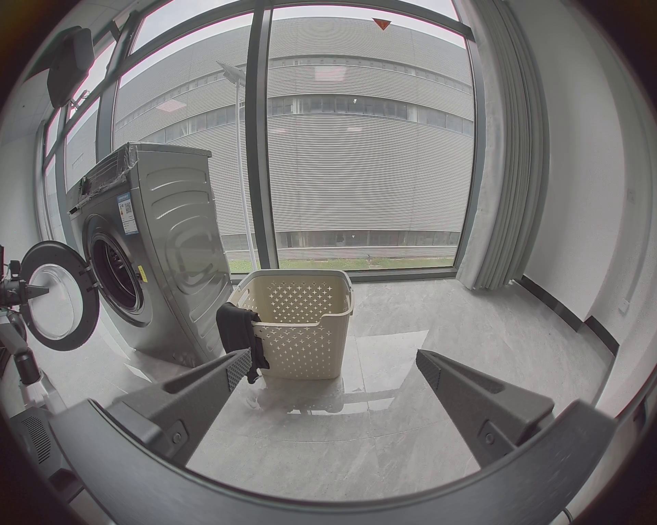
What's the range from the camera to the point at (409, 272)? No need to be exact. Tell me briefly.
Roughly 127 centimetres from the viewpoint.

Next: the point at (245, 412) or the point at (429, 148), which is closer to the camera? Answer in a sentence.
The point at (245, 412) is in front.

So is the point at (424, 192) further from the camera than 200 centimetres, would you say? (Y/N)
N

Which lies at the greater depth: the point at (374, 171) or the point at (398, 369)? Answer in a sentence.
That would be the point at (374, 171).

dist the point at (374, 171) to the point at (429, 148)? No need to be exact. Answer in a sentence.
It's about 42 centimetres.

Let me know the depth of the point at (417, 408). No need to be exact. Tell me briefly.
Roughly 46 centimetres.

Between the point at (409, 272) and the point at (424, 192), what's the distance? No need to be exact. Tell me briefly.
roughly 58 centimetres

